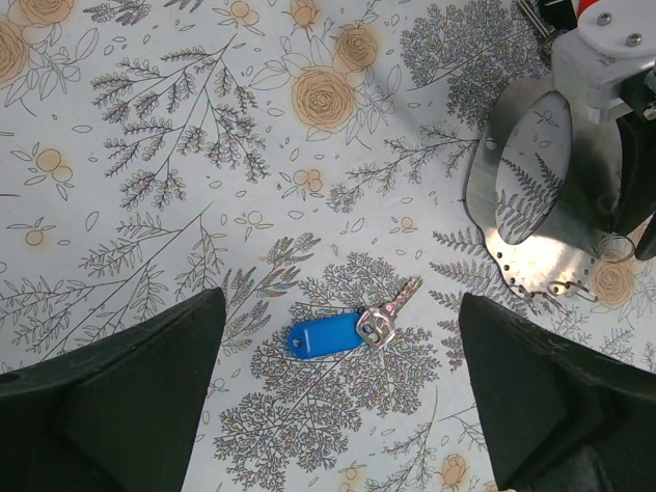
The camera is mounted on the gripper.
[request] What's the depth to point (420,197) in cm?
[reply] 28.5 centimeters or so.
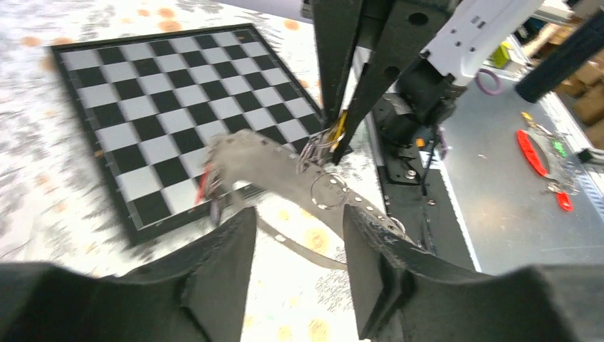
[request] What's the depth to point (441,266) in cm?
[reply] 7.5 centimeters or so.
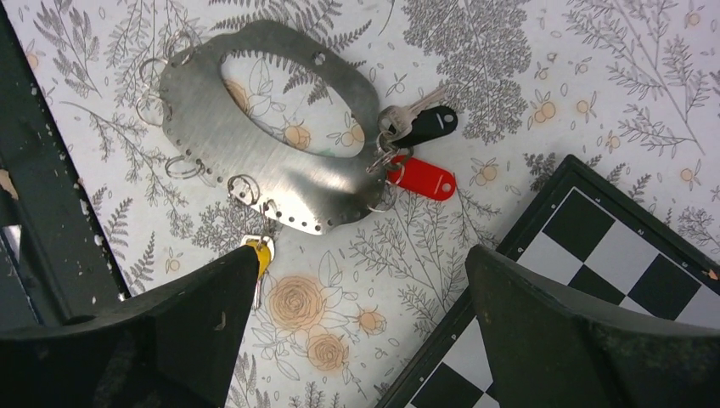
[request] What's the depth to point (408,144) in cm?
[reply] 25.1 centimeters or so.
